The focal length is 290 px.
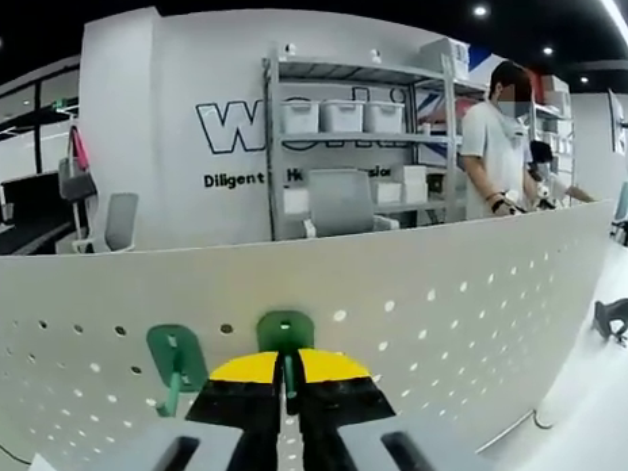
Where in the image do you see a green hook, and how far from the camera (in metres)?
[284, 333], 0.122 metres

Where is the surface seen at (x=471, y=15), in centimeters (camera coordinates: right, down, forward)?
(186.2, -235.2, 210.5)

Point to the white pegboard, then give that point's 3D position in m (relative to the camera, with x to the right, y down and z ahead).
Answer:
(451, 305), at (0.080, 0.041, 0.149)

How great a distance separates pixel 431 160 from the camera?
280.4cm

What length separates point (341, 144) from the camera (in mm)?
2541

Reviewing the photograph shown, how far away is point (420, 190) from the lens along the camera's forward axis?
232.9 cm

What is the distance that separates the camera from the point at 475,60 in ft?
8.890

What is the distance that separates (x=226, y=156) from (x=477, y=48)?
3409 mm

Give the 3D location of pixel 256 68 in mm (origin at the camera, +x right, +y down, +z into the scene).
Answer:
(-475, -1462, 2165)

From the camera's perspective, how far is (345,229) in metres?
2.172

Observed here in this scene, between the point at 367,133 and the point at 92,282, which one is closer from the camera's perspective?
the point at 92,282

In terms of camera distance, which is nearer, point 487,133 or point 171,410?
point 171,410

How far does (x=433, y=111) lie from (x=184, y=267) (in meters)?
3.128

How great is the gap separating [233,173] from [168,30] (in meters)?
1.524

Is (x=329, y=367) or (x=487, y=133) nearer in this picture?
(x=329, y=367)

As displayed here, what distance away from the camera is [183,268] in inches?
4.11

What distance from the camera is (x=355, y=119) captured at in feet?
6.389

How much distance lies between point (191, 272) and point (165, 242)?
2.623 metres

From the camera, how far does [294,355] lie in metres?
0.117
